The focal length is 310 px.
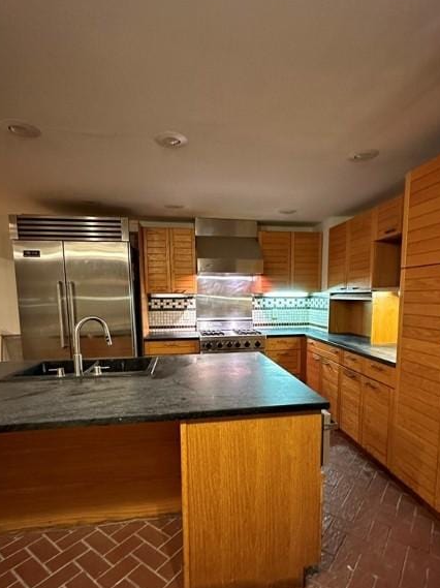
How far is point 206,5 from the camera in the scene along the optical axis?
124 centimetres

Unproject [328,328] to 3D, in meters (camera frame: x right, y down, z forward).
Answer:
(1.45, 0.48, 3.95)

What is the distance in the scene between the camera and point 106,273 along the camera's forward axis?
3721 millimetres

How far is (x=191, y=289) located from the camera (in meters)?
4.24

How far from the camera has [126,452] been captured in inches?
70.7

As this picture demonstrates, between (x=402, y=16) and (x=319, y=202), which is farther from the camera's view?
(x=319, y=202)

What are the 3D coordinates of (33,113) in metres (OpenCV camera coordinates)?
(-1.05, -1.00, 1.97)

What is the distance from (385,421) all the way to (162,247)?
3.23 m

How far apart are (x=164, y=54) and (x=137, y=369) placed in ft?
5.85

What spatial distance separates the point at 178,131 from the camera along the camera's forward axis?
213 centimetres

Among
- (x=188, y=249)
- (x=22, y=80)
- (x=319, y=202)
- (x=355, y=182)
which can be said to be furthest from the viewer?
(x=188, y=249)

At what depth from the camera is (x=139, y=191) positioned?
3.33m

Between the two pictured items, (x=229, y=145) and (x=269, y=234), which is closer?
(x=229, y=145)

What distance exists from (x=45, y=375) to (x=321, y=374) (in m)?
2.78

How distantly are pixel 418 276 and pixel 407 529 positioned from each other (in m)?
1.60

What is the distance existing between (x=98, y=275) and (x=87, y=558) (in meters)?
2.79

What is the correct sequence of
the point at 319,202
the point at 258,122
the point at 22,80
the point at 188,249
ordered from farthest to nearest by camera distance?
1. the point at 188,249
2. the point at 319,202
3. the point at 258,122
4. the point at 22,80

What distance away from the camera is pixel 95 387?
1.63 m

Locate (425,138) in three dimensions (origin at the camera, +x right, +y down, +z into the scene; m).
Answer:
(1.38, -1.02, 2.12)

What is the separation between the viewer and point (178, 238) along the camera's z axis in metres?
4.21

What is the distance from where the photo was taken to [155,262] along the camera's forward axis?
4.17 meters

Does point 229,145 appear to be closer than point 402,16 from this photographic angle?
No

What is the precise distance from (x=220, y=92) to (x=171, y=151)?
0.78 m
